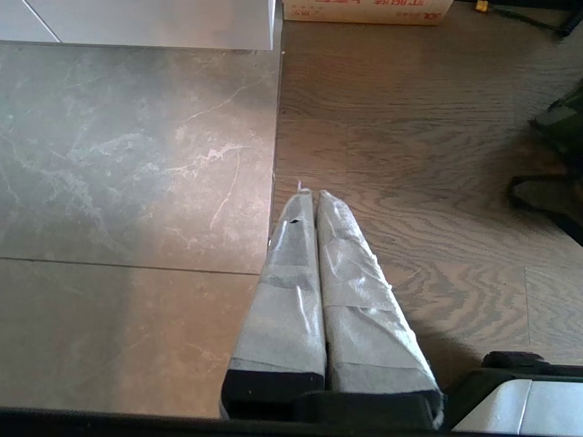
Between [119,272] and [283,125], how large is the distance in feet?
1.305

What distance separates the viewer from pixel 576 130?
2.101ft

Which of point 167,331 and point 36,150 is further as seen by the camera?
point 36,150

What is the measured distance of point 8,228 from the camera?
680mm

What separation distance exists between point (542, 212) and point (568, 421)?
0.387m

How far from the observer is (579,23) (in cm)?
77.5

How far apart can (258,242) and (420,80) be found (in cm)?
43.6

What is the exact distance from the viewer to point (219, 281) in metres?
0.662

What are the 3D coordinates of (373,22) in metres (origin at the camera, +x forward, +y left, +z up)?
(0.761, -0.161, 0.383)

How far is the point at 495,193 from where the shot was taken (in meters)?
0.701

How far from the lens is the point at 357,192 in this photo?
0.701 meters

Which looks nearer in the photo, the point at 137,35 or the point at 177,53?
the point at 137,35

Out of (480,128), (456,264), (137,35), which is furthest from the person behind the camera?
(480,128)

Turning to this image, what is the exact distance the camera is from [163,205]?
0.690m

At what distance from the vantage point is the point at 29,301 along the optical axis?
0.653m

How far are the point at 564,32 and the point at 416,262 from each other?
542mm

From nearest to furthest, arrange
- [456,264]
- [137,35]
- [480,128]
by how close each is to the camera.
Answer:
[137,35], [456,264], [480,128]

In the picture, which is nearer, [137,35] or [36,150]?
[137,35]

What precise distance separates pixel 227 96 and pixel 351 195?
0.302 m

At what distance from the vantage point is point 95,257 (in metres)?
0.668

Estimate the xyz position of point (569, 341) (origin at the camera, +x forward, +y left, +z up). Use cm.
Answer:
(64.9, -46.1, -20.4)

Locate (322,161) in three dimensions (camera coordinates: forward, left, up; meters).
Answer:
(0.714, -0.058, 0.104)

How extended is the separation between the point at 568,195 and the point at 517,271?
0.150 metres
